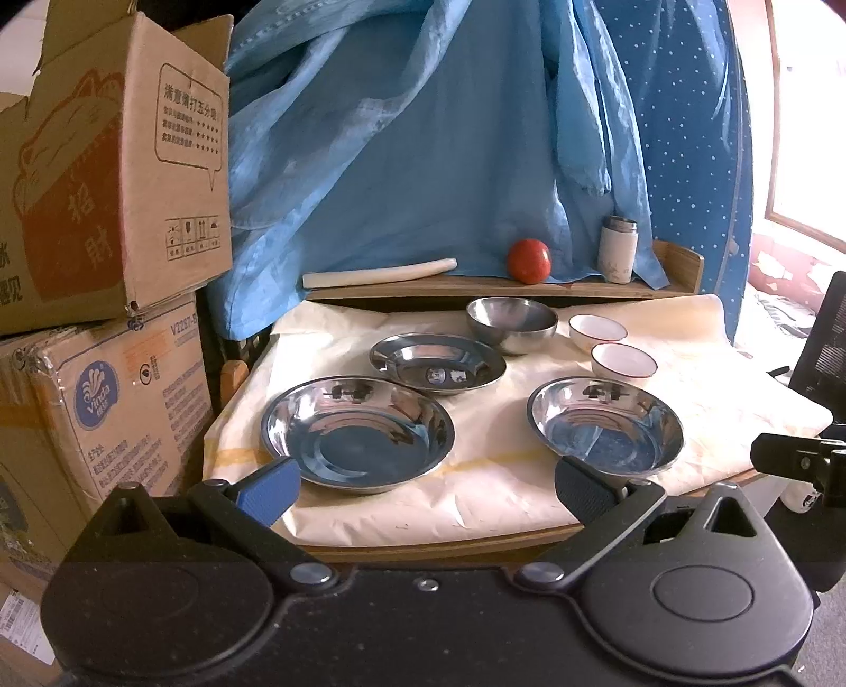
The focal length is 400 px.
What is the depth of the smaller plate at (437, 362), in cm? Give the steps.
True size ≈ 16.5 cm
Opposite edges: (369, 357), (505, 369)
Apparent size = √((505 - 369)² + (369 - 357)²) = 137 px
Depth = focal length · true size / apparent size = 400 · 16.5 / 137 = 48.2 cm
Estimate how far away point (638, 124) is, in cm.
55.2
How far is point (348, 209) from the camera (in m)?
0.530
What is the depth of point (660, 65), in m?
0.481
